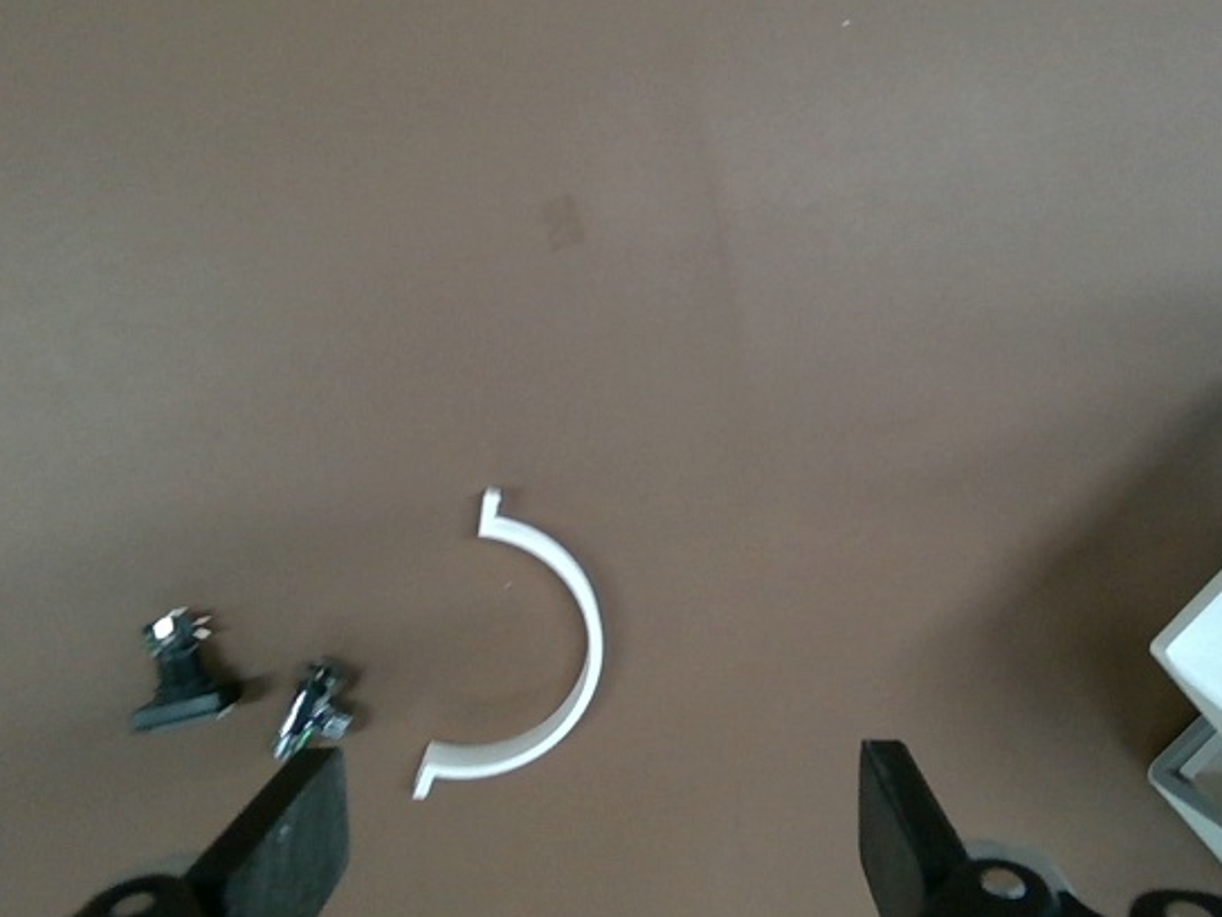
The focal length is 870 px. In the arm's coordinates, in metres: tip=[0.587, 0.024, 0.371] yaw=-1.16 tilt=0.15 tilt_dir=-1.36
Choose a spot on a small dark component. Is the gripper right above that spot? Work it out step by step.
Small dark component: at (189, 695)
Where the gripper would land: (556, 465)
Gap right in the picture ≈ -0.218 m
Gap up in the picture ≈ -0.125 m
Picture right, in the arm's axes = (cos(yaw), sin(yaw)) = (cos(-1.16), sin(-1.16)) = (0.399, -0.917)
Picture up, in the arm's axes = (-sin(yaw), cos(yaw)) = (0.917, 0.399)
Move = gap right × picture right + gap up × picture up = -0.218 × (0.399, -0.917) + (-0.125) × (0.917, 0.399) = (-0.202, 0.150) m
New position = tip + move = (0.587, 0.024) + (-0.202, 0.150) = (0.385, 0.174) m
Length of the move = √((-0.202)² + 0.150²) = 0.252 m
Lined up (within 0.02 m)? 0.252 ≥ 0.02, so no
